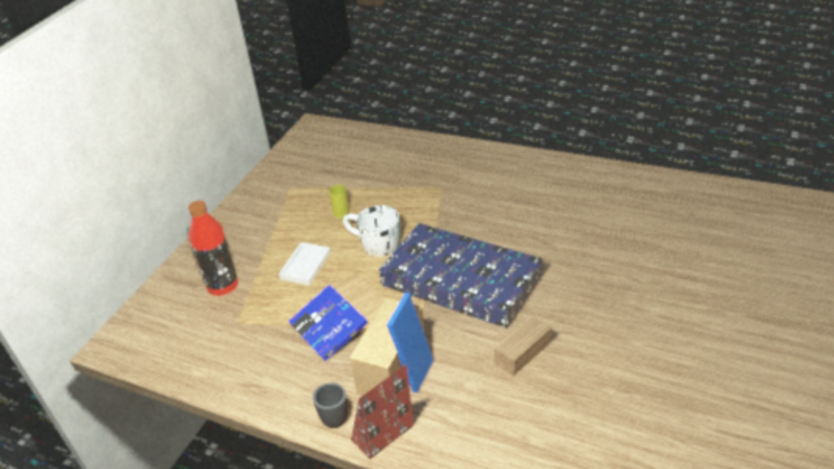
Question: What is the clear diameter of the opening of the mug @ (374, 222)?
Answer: approx. 7.6 cm

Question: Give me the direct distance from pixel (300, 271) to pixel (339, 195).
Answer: approx. 18.1 cm

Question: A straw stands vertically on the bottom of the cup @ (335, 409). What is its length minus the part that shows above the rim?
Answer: approx. 4.9 cm

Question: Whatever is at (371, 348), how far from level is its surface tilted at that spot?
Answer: approx. 0°

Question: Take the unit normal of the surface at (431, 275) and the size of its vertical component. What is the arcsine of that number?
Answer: approx. 90°

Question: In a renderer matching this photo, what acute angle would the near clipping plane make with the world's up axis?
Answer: approx. 39°

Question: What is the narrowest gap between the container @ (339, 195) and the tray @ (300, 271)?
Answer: approx. 10.3 cm

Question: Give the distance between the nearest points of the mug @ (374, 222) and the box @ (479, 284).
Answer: approx. 2.1 cm

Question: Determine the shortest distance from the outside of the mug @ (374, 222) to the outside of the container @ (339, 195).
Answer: approx. 5.6 cm

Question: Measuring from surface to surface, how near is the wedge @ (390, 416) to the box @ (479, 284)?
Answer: approx. 22.4 cm

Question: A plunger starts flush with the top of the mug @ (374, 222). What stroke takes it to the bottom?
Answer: approx. 6.2 cm

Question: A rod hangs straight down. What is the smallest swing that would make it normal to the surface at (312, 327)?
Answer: approx. 18°

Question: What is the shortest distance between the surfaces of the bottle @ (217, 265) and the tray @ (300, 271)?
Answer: approx. 7.9 cm

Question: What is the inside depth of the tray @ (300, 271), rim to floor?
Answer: approx. 1.0 cm

